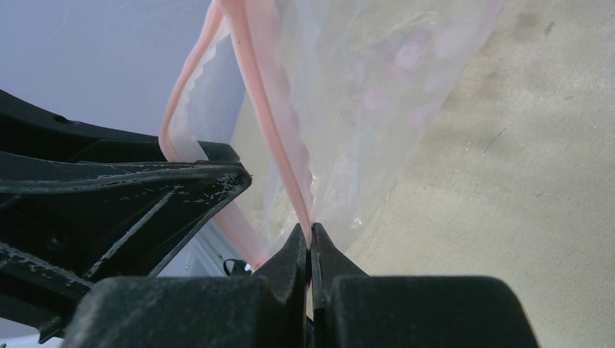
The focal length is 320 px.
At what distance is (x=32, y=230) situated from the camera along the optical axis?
0.115 meters

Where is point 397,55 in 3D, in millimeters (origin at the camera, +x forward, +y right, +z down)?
(366, 98, -143)

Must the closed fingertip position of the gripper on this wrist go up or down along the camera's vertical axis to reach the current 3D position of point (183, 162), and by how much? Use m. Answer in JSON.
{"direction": "up", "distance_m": 0.033}

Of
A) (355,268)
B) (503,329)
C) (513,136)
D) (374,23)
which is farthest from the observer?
(374,23)

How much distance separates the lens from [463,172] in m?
0.290

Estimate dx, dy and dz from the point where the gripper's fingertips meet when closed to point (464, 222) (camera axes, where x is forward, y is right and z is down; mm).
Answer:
(134, 138, 13)

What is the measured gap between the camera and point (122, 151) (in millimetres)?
147

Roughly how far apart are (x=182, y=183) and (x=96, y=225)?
38 mm

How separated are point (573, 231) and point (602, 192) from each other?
0.033m

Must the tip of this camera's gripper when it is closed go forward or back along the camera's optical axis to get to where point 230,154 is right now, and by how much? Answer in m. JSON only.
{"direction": "forward", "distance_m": 0.023}

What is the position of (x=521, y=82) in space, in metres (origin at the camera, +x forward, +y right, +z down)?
(0.264, 0.177, -0.081)

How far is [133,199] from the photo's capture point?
5.09 inches

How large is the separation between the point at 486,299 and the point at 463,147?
0.290 metres

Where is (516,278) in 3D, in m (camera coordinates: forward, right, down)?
(0.247, 0.161, 0.079)

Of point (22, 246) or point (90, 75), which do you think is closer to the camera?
point (22, 246)

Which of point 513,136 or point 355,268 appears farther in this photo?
point 513,136

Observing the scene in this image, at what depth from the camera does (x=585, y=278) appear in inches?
8.57

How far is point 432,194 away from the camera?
0.308 meters

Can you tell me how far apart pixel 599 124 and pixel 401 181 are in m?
0.164

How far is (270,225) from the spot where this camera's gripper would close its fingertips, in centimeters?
35.3

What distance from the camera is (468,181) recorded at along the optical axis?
28.4 cm

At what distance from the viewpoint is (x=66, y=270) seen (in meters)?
0.123

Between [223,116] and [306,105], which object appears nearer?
[306,105]

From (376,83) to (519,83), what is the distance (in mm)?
157

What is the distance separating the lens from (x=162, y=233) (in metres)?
0.144

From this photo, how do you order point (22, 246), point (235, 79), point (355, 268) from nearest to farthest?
point (355, 268) < point (22, 246) < point (235, 79)

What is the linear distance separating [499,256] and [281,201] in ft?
0.986
